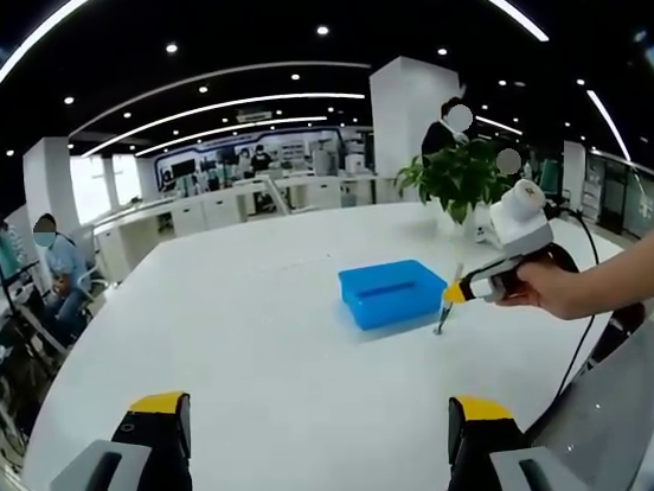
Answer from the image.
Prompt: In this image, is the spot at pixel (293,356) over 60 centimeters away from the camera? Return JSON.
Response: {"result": false}

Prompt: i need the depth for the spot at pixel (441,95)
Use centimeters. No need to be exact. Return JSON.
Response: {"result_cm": 278}

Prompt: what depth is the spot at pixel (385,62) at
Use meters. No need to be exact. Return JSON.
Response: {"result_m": 2.88}

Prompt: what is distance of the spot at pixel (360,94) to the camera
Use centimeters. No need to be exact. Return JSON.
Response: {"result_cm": 461}

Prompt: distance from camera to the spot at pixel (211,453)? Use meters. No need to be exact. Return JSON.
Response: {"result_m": 0.18}

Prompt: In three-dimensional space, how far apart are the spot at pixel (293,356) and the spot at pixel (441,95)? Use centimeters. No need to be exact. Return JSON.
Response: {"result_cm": 371}

